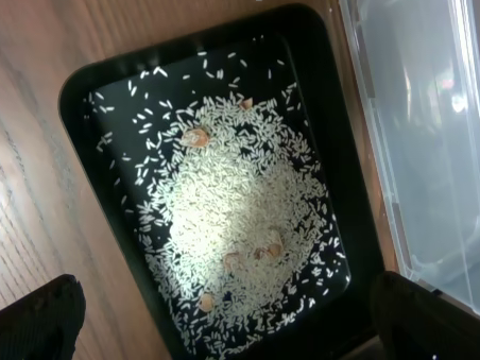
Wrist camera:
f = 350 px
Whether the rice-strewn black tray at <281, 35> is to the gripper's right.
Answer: yep
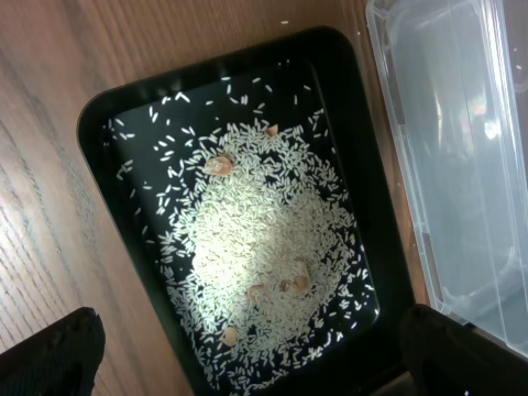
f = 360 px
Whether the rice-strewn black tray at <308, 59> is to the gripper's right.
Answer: yep
